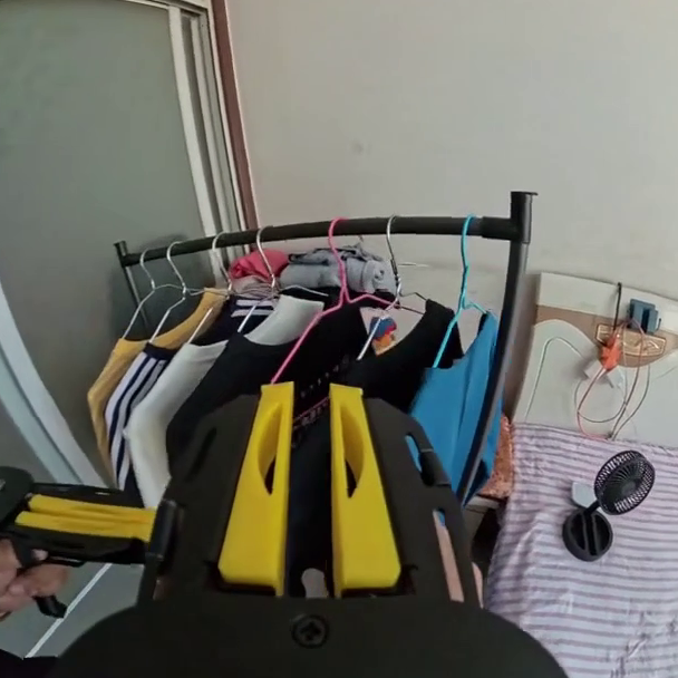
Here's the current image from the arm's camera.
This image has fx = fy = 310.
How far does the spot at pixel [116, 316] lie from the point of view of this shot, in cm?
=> Roughly 80.0 centimetres from the viewpoint.
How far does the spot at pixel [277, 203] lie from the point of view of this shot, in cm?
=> Around 131.0 centimetres.
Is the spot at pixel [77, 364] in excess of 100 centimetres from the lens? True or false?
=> False
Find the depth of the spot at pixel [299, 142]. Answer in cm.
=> I'd estimate 115.3 centimetres.
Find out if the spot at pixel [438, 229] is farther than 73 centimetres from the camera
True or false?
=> False
